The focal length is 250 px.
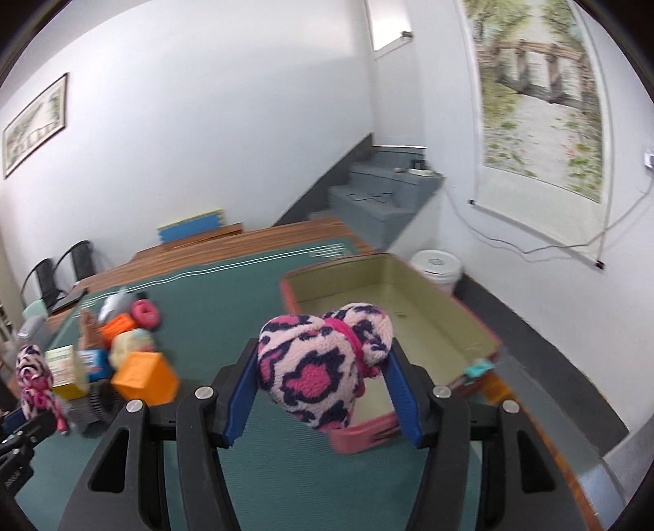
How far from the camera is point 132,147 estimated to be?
1.368 m

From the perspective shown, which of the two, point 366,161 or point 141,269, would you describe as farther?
point 366,161

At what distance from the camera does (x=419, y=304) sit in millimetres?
336

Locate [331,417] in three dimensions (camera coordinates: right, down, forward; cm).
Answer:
(0.4, 5.6, 9.0)

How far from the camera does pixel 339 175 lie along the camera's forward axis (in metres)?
2.071

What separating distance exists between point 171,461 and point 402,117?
209.9cm

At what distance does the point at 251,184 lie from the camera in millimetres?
1882

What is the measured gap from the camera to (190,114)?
4.692ft

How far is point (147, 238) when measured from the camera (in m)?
1.763

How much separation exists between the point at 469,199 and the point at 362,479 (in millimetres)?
1375

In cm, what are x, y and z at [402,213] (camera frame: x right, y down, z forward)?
(46.7, -38.2, 137.1)

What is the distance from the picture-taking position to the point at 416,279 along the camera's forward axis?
332mm

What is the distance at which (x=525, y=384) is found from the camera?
2.798 feet

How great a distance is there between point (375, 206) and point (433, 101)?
2.610 feet

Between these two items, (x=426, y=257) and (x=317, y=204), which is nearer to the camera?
(x=426, y=257)

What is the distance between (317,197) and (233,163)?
78.3cm

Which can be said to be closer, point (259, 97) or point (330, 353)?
point (330, 353)

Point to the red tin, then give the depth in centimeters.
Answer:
[474,319], 23.0 centimeters
